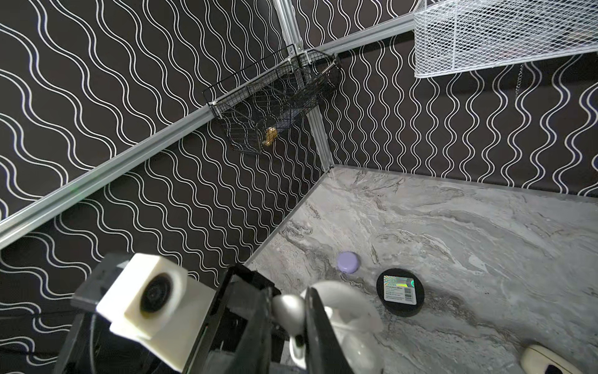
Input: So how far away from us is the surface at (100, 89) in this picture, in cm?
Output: 38.2
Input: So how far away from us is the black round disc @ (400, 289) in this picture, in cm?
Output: 40.5
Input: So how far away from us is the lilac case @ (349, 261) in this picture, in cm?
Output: 49.3
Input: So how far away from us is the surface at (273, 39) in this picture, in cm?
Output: 64.5
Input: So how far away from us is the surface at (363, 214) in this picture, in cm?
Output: 61.3
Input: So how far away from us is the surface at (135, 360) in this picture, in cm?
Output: 16.8
